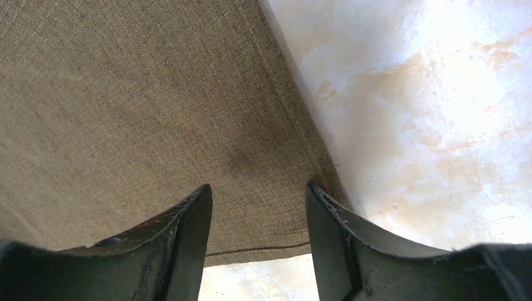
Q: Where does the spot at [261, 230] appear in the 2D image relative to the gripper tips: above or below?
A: below
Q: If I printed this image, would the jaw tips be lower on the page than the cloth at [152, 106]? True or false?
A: true
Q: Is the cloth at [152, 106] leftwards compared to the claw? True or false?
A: true
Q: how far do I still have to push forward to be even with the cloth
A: 45 millimetres
